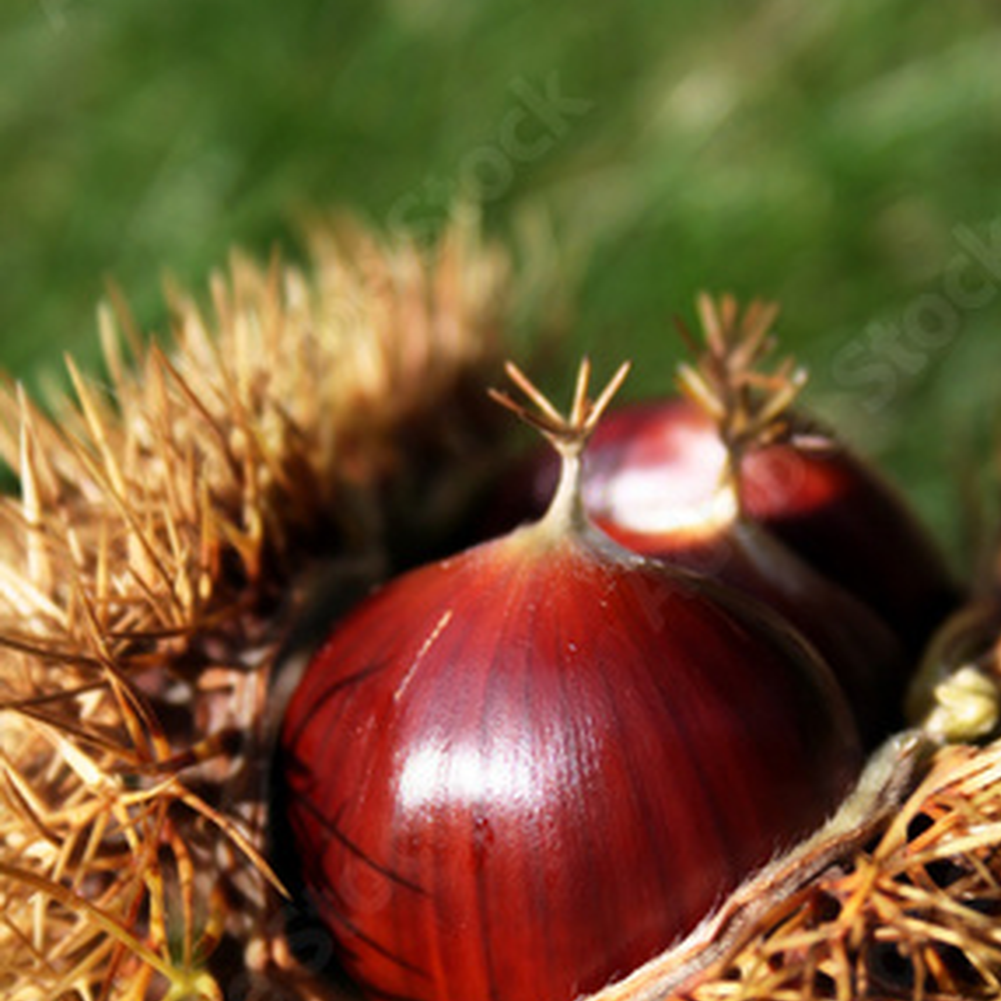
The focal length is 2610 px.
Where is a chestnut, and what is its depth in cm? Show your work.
Location: (547, 761)
Endpoints: (323, 922), (764, 607)
Apparent span = √((764 - 323)² + (922 - 607)²) = 542 px
True span ≈ 2.7 cm
Depth = focal length × true span / apparent span = 2610 × 2.7 / 542 = 13.0 cm
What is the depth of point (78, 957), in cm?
13.5
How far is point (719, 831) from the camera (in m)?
0.13
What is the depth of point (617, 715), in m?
0.13
